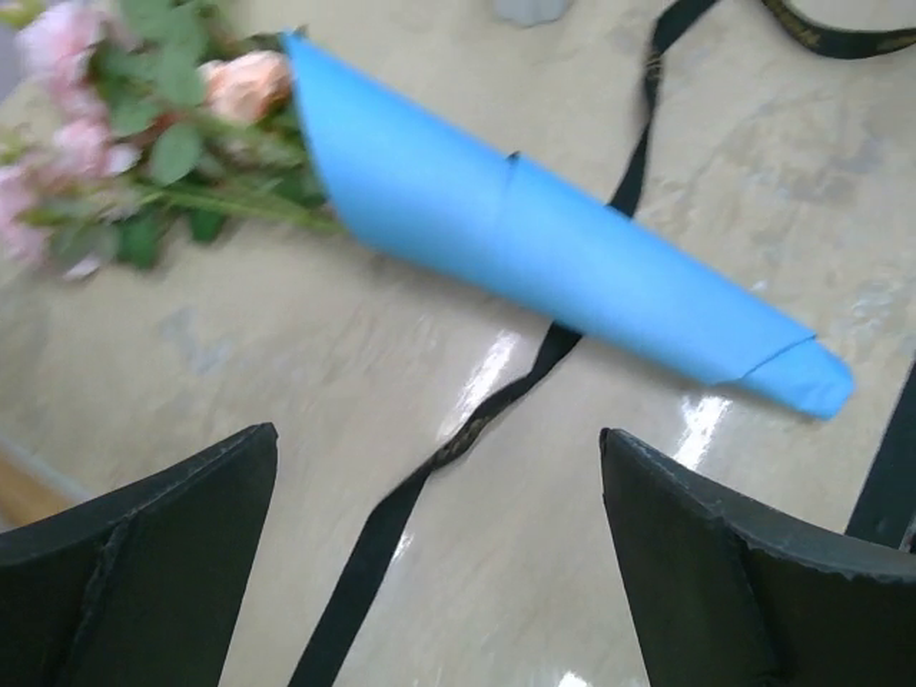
(1) How far apart are the jaw tips and the thin black ribbon? Round it.
Solution: Around 26 centimetres.
